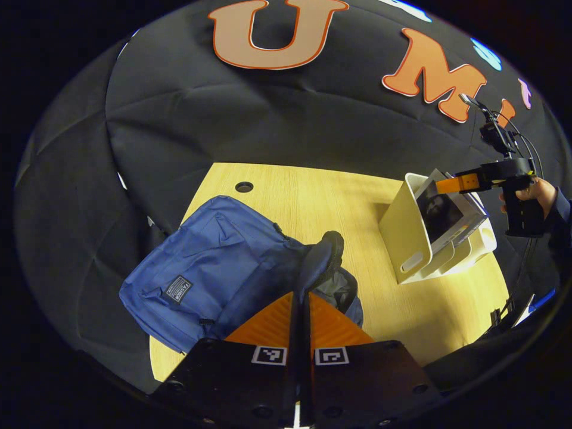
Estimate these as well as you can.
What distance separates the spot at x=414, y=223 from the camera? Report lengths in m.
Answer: 0.352m
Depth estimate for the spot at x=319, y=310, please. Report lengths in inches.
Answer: 4.4in
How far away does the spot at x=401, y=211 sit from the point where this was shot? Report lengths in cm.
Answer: 41.1cm
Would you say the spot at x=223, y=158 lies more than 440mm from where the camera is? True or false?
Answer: true
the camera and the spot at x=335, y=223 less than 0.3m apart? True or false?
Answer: false
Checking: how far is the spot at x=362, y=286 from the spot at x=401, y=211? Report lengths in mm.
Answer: 228mm
